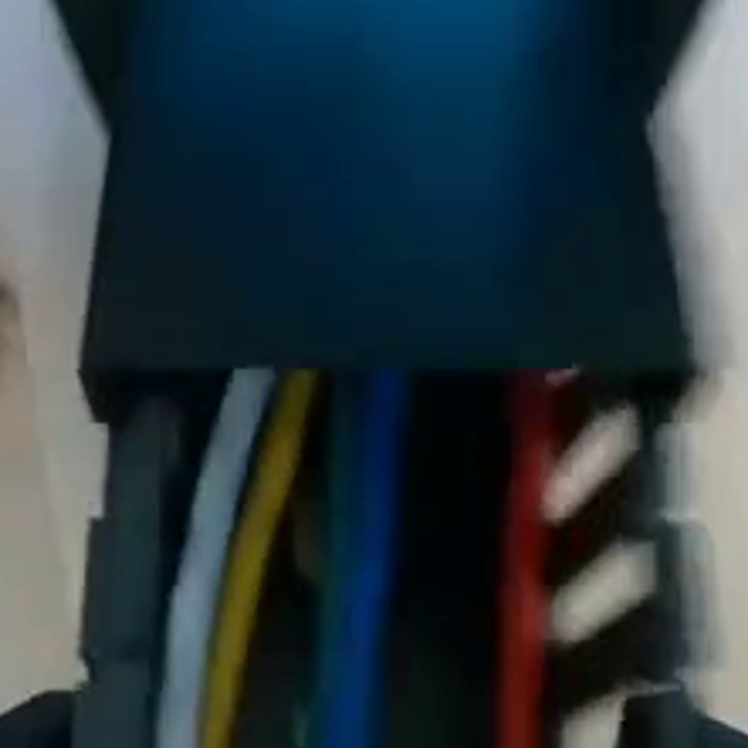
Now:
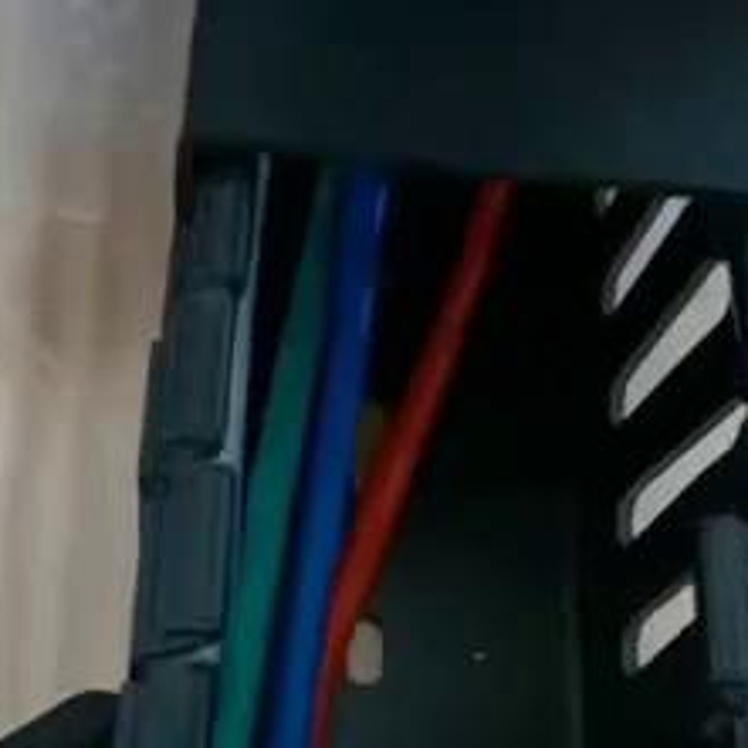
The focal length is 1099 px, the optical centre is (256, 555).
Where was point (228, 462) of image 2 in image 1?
moved
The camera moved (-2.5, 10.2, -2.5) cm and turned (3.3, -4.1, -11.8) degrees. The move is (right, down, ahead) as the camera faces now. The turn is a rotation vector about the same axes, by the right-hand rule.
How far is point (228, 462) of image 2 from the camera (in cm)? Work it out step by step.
Match in image 1: it moved, so can't triangulate
Depth ≈ 7.7 cm
